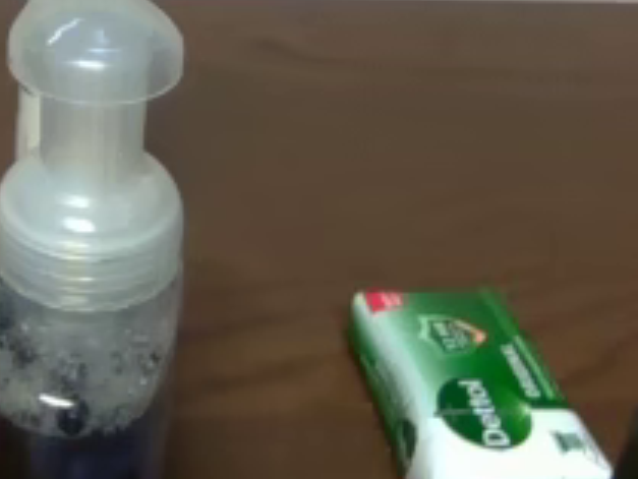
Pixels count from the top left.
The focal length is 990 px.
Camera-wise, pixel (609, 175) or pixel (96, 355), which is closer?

Should be pixel (96, 355).

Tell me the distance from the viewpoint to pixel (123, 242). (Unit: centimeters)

It's about 18.4 centimeters away.

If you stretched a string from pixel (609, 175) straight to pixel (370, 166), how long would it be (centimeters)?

That's roughly 11.6 centimeters.

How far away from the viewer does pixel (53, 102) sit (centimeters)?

16.9 centimeters from the camera.

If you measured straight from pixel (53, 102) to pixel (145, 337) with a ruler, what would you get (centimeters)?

Just about 5.4 centimeters.

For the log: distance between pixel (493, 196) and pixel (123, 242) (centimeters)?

My estimate is 31.4 centimeters.

